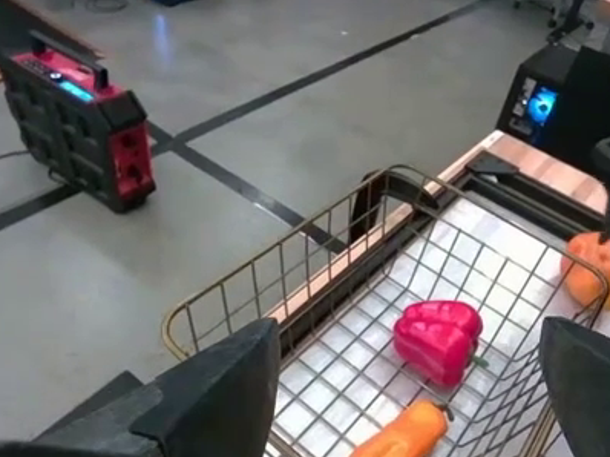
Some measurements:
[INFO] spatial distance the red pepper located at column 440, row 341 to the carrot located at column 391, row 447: 10.1 cm
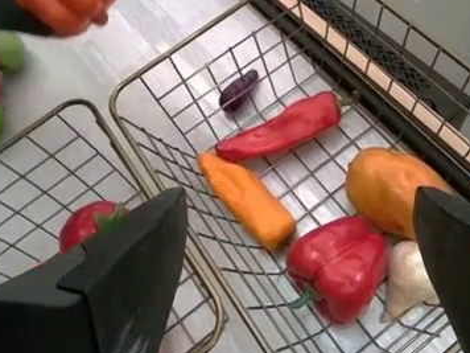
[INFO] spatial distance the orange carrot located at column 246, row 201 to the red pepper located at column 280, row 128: 7.7 cm
